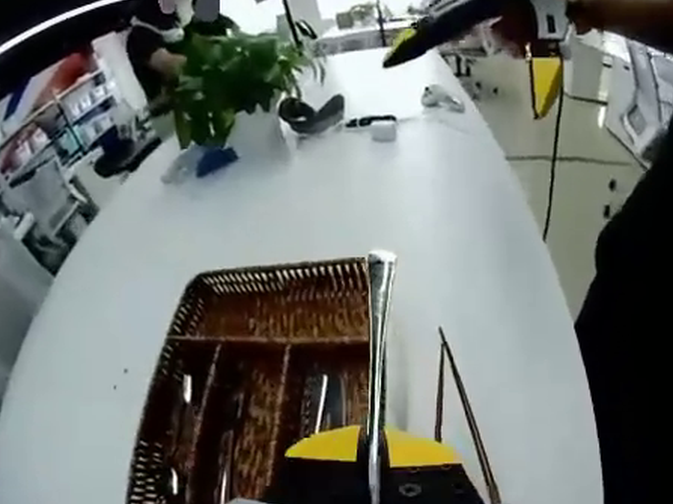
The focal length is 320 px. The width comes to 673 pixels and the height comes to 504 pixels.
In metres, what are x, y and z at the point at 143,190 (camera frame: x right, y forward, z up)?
(-0.593, 0.827, 0.194)

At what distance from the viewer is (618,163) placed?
1.480 m

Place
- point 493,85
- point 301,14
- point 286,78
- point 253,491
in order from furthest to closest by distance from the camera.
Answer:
point 301,14 → point 493,85 → point 286,78 → point 253,491

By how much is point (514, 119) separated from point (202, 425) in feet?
8.774

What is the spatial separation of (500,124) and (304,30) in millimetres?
2232

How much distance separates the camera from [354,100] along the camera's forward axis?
872 mm

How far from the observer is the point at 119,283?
52.8 centimetres

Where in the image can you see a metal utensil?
(377,336)

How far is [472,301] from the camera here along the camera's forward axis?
12.95 inches

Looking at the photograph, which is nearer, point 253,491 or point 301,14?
point 253,491

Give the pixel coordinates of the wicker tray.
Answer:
(199, 403)

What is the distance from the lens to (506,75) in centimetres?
290.5

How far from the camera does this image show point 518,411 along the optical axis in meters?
0.232

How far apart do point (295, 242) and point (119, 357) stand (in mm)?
344

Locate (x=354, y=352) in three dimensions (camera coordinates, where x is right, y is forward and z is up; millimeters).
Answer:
(16, 291, -96)

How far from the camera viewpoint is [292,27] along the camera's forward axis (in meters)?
1.682

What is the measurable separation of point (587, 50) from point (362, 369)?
355.0 cm

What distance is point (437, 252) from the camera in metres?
0.392

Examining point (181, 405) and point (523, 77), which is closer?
point (181, 405)
